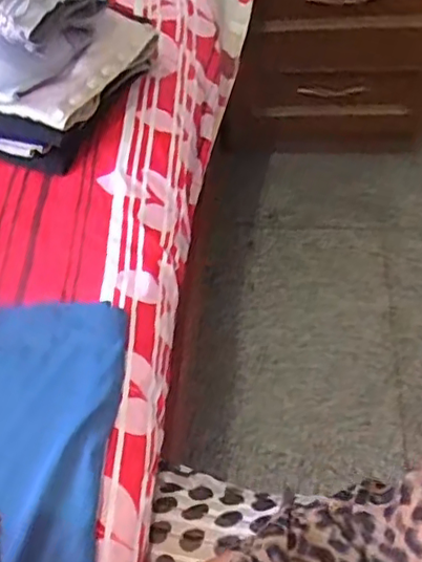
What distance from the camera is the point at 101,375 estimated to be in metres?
0.543

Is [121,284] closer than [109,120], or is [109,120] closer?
[121,284]

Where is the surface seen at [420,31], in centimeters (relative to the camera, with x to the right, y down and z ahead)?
(38.6, -45.7, 125.8)

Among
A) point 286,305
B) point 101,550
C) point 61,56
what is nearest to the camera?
point 101,550

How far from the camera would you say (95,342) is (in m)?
0.552

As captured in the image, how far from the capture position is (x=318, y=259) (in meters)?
1.262

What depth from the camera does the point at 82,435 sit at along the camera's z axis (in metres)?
0.489

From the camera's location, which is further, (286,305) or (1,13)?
(286,305)

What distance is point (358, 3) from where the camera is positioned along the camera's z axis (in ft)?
4.021

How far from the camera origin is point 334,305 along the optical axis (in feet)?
3.959

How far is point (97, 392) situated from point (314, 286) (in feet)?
2.505

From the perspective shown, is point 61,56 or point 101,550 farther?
point 61,56

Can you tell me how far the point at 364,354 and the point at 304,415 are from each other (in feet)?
0.558

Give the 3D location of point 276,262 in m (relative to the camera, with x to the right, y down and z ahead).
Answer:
(0.126, -0.032, 1.250)

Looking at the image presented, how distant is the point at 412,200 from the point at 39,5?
96.1cm

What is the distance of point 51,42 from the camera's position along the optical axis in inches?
26.64

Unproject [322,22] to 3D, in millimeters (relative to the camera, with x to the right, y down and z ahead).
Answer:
(205, -476, 1247)

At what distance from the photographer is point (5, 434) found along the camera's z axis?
1.723ft

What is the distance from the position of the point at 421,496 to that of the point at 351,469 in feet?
2.410

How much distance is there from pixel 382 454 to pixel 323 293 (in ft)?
1.118

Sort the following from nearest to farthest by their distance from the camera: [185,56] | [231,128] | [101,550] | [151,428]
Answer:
[101,550], [151,428], [185,56], [231,128]

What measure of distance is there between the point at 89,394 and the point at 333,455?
597 mm

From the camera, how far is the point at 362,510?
0.326 metres
